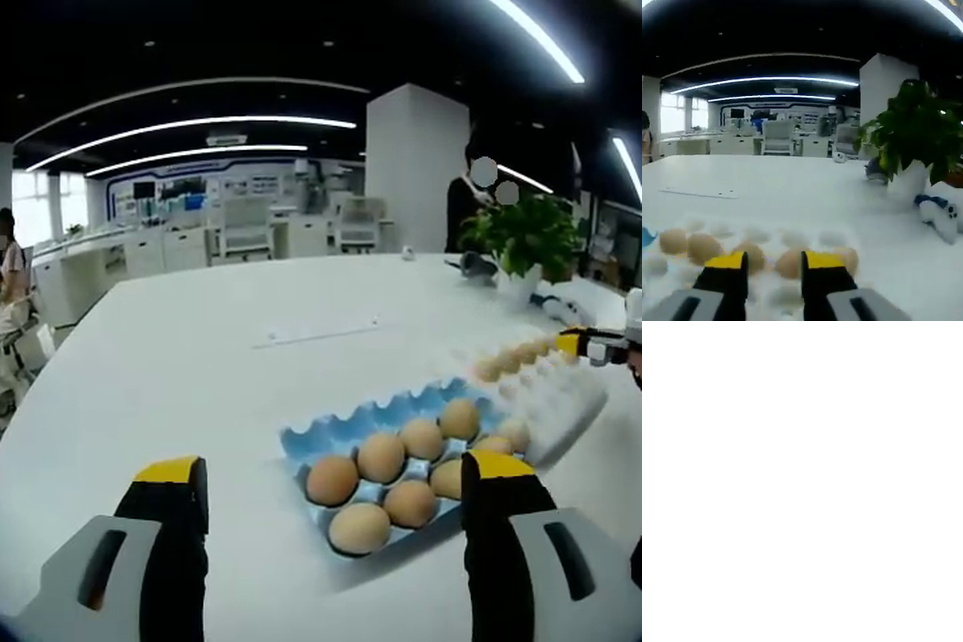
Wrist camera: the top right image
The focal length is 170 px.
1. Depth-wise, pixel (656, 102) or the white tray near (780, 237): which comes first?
the white tray near (780, 237)
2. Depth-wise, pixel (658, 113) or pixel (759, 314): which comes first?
pixel (759, 314)
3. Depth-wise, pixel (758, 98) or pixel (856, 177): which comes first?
pixel (856, 177)
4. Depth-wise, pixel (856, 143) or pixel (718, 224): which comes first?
pixel (718, 224)
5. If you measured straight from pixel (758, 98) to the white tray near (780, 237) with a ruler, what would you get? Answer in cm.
approximately 618.4 cm
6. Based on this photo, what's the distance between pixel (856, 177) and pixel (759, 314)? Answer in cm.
approximately 58.5 cm
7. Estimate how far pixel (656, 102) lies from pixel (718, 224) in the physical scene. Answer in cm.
approximately 478.2 cm
